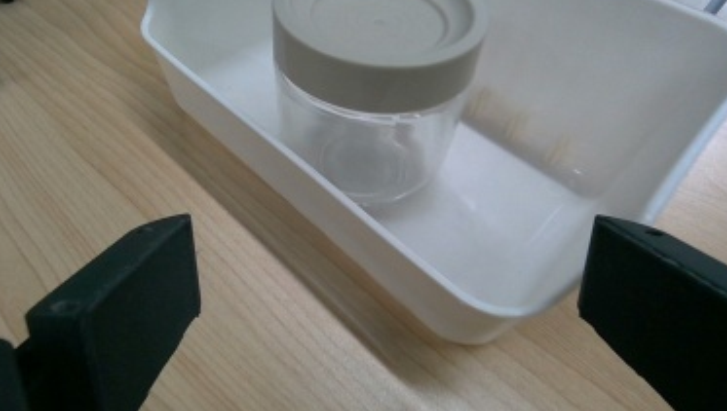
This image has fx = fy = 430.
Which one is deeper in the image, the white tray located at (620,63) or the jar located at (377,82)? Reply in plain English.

Comparing the white tray located at (620,63) and the jar located at (377,82), the more distant object is the white tray.

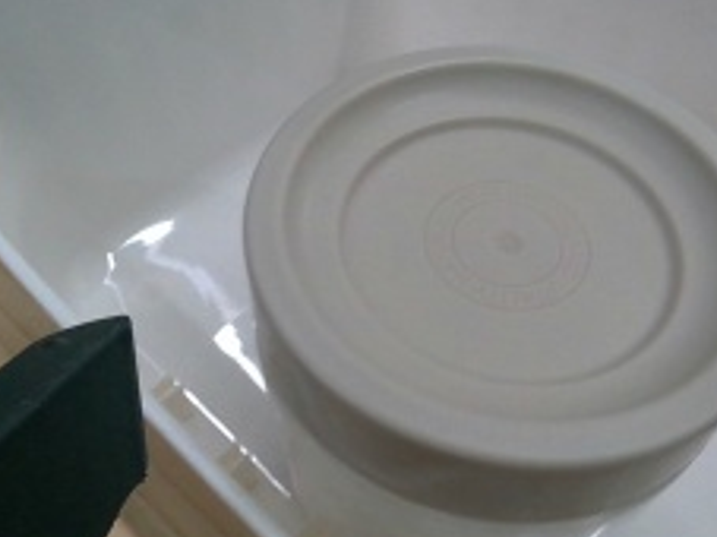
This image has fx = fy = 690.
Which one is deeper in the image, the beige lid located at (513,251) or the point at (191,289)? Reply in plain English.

Comparing the beige lid located at (513,251) and the point at (191,289), the more distant object is the point at (191,289).

